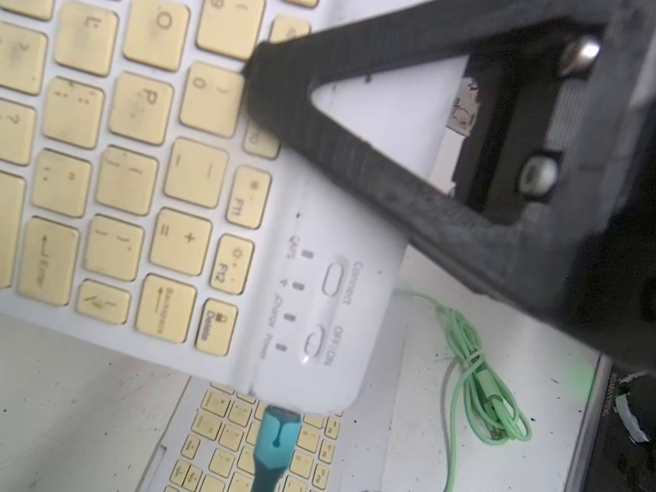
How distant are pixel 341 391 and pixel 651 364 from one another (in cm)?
6.3

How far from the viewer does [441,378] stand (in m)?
0.365

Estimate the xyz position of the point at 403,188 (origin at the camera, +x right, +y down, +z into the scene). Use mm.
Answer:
(15, -11, 99)

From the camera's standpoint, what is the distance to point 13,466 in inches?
9.39

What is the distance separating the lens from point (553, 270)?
0.096m

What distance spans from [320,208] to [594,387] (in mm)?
381

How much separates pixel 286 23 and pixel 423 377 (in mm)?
307

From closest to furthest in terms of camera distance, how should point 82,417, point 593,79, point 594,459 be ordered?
point 593,79 → point 82,417 → point 594,459

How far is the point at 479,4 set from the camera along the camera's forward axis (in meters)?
0.097

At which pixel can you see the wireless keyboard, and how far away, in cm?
(106, 115), 10.3 cm

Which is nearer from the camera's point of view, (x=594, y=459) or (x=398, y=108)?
(x=398, y=108)

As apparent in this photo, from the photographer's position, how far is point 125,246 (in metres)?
0.105

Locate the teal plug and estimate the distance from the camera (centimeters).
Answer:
[276, 437], 11.5 centimeters

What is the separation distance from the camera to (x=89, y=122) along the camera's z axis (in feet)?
0.334

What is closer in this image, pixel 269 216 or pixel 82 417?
pixel 269 216

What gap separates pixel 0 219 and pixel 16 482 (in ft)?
0.746

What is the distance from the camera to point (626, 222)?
94 mm

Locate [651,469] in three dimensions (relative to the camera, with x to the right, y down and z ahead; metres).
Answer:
(0.227, 0.152, 0.351)

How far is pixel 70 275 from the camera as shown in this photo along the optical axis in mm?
104
